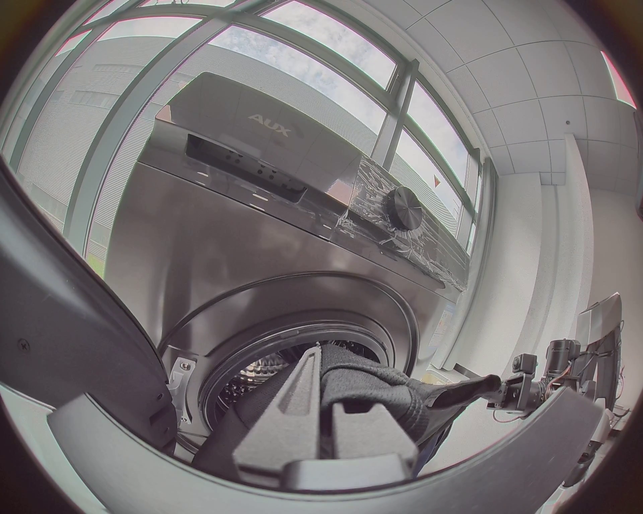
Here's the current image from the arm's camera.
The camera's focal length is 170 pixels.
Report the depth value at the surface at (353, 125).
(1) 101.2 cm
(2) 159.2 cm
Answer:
1
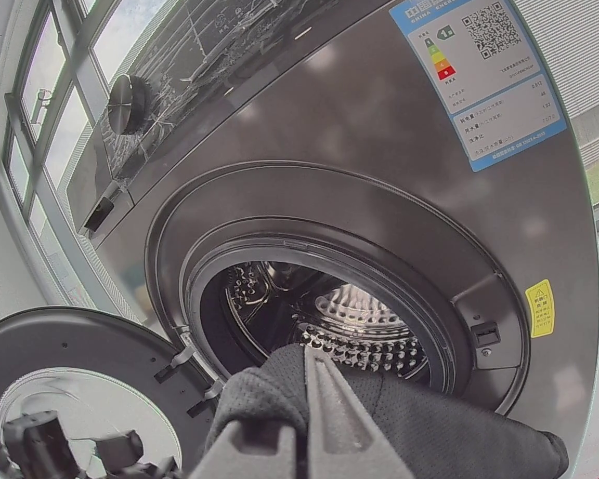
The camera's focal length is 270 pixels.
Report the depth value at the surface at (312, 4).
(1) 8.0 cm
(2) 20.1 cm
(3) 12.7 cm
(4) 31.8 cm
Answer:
3
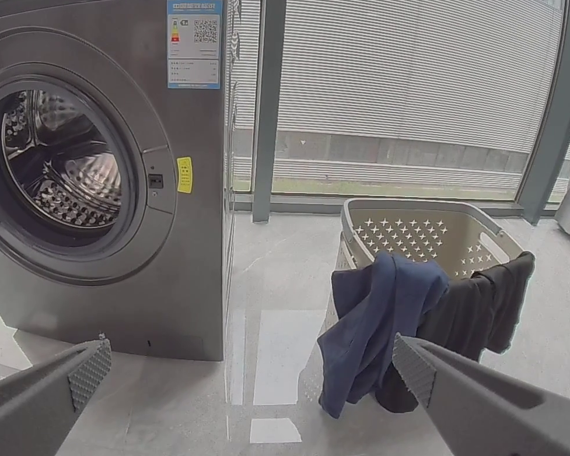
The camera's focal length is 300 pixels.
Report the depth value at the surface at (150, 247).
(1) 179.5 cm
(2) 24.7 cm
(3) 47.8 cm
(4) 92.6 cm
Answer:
3
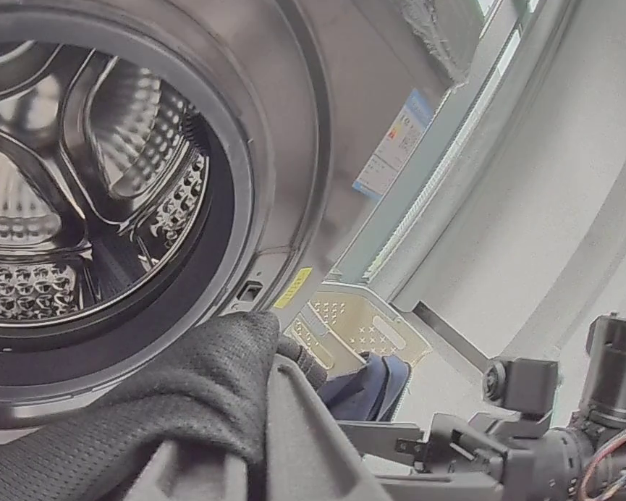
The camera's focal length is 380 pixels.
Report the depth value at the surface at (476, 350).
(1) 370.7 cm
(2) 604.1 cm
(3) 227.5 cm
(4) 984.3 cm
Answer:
3
